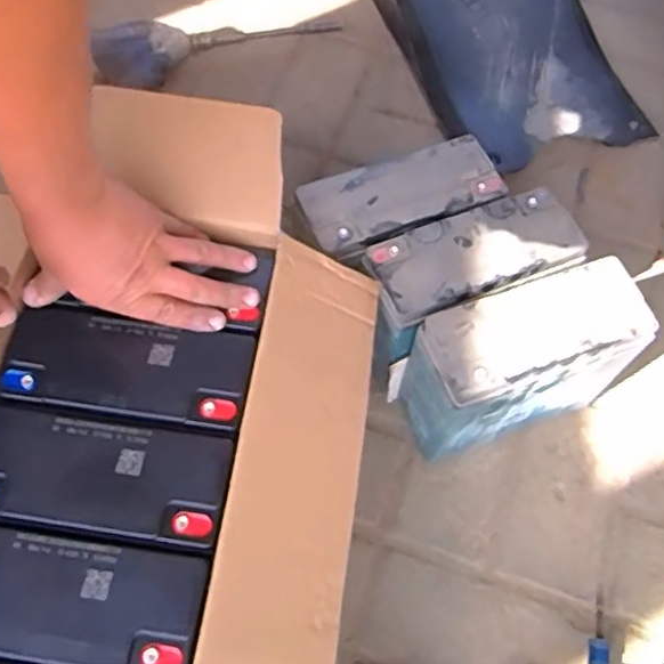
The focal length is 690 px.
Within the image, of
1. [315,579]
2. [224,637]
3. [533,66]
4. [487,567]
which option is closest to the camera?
[224,637]

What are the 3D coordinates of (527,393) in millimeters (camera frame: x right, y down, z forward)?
(155, 48, 549)

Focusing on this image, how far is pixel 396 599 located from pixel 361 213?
1.093ft

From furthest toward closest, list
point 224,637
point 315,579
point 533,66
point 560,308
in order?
point 533,66 → point 560,308 → point 315,579 → point 224,637

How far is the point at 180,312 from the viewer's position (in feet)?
1.624

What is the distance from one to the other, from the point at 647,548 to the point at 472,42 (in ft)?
2.021

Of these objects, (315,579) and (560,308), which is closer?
(315,579)

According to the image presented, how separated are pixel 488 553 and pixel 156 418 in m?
0.330

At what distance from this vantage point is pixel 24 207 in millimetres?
415

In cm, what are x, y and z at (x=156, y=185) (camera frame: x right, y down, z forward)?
(-13.2, -11.1, 52.1)

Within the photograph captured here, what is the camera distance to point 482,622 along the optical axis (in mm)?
598

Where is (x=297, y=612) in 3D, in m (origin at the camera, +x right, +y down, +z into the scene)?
(-0.022, 0.177, 0.438)

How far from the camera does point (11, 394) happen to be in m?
0.489

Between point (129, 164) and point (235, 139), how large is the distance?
0.082 meters

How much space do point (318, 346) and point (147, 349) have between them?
0.124m

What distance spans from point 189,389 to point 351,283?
0.155m

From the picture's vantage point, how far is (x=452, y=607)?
60.2cm

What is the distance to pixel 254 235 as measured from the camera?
528 millimetres

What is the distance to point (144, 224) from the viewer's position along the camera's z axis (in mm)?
467

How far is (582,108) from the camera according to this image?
83.3 centimetres

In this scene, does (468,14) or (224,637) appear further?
(468,14)

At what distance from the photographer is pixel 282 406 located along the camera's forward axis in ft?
1.571

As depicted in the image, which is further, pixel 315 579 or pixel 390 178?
pixel 390 178
